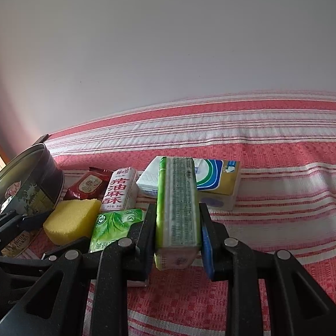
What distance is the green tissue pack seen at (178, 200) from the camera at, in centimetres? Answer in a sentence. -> The estimated depth of the green tissue pack seen at (178, 200) from the camera is 10.4 cm.
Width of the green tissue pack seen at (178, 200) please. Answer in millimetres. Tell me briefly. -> The green tissue pack seen at (178, 200) measures 25 mm across.
